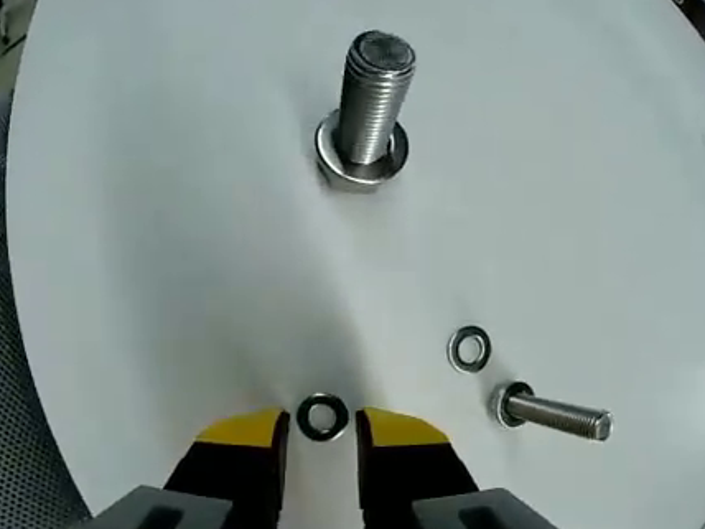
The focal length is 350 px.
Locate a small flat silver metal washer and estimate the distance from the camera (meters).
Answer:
[322,419], 0.123 meters

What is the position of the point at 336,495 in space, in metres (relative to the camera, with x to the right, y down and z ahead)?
(-0.003, 0.092, 0.117)

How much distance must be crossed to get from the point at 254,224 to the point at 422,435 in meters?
0.10

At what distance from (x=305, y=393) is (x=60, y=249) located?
0.13 meters

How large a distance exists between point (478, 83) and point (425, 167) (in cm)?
7.0

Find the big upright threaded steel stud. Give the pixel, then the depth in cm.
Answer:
(373, 94), 8.9 cm

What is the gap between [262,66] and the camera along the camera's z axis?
152mm

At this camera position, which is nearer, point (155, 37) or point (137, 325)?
point (137, 325)

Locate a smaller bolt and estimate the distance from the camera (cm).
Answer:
(554,416), 9.6 cm

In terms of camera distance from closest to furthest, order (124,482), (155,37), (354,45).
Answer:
(354,45) < (124,482) < (155,37)

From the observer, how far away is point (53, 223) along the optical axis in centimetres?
12.4

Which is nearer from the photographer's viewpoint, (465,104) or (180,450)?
(180,450)

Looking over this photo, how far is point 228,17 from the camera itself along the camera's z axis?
0.521 feet

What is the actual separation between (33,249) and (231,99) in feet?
0.42

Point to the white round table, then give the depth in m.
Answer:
[168,193], 0.134 m

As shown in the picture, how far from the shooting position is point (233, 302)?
0.421ft

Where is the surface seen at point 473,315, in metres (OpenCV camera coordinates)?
(0.051, 0.021, 0.138)

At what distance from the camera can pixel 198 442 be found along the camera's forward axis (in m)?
0.07

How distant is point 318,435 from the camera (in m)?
0.12

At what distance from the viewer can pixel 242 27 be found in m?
0.16

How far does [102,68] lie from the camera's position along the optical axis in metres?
0.14
